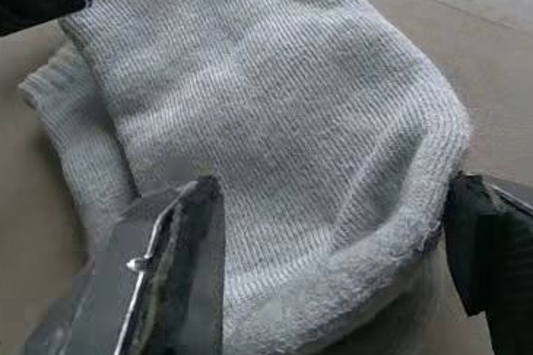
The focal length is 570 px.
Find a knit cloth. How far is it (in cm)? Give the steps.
Pixel: (247, 69)
Endpoints: (130, 167), (406, 41)
Size in pixels = sqrt((406 - 130)**2 + (167 - 41)**2) = 303 px
Real size ~ 6.9 cm
Depth = focal length * real size / size in pixels = 570 * 6.9 / 303 = 13.0 cm
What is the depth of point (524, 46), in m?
0.134
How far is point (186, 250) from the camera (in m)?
0.071
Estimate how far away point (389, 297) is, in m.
0.089
